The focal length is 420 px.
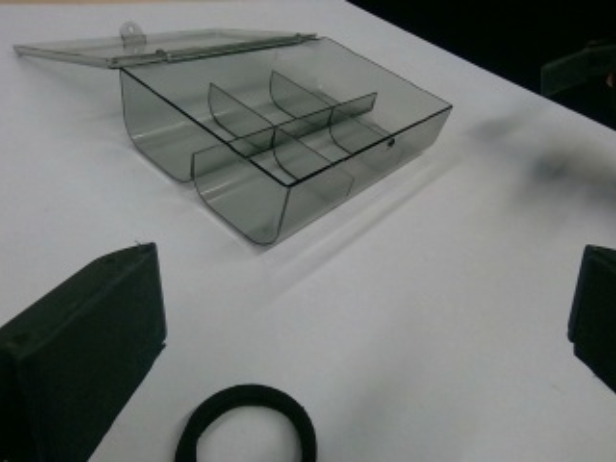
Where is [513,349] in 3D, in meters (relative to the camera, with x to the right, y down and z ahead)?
(0.103, 0.060, 0.205)

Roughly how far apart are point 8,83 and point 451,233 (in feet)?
0.97

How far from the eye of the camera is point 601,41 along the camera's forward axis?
0.999 feet

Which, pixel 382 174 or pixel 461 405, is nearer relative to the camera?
pixel 461 405

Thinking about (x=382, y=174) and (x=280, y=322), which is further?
(x=382, y=174)

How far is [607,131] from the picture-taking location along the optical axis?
47.9 cm

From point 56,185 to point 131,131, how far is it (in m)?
0.05

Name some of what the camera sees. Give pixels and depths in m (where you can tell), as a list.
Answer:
- curved dividers (293,135): 0.276 m
- ring (247,434)

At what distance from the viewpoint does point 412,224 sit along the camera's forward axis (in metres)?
0.26

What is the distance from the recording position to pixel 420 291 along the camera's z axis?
0.22 m

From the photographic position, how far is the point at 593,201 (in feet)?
1.12

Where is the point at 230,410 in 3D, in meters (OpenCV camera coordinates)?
(-0.028, 0.066, 0.154)

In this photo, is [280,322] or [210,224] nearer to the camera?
[280,322]

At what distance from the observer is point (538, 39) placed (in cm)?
55.6

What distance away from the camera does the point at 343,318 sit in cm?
19.6

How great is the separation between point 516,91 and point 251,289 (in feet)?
1.54

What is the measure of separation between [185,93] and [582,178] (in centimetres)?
34.7

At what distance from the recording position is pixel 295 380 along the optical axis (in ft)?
0.55
